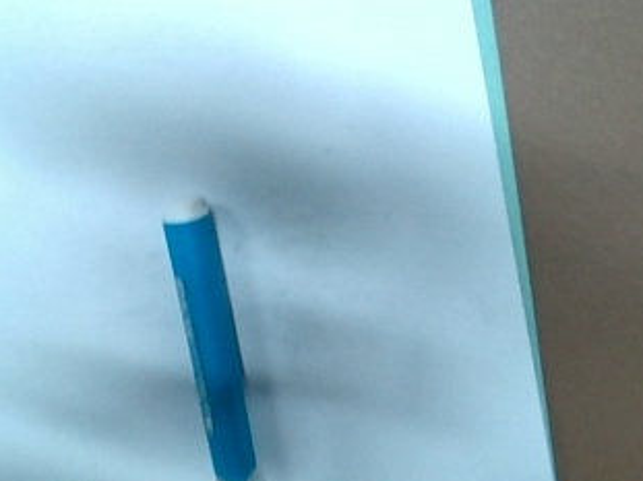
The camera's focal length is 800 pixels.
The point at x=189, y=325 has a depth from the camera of 26.1 cm.
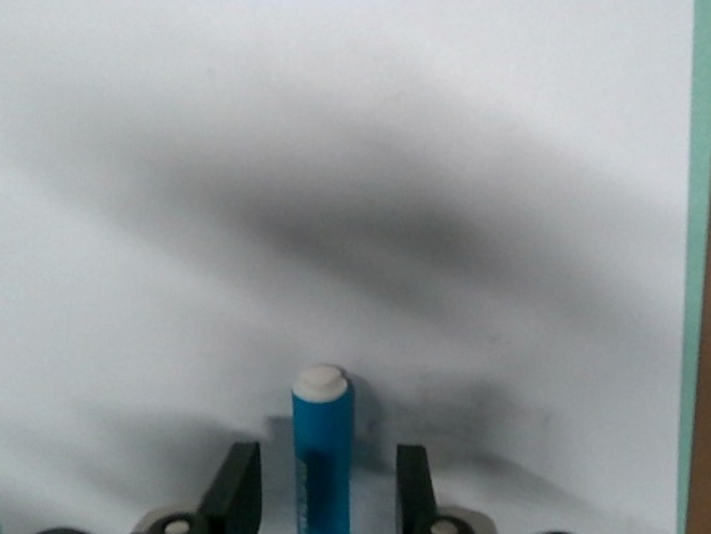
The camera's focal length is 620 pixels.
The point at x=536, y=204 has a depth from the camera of 16.5 cm.
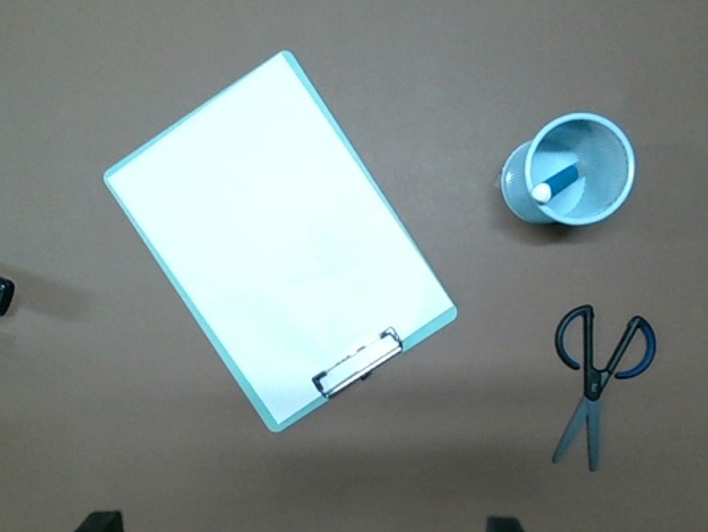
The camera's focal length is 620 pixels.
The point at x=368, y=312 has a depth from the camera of 60.4 cm.
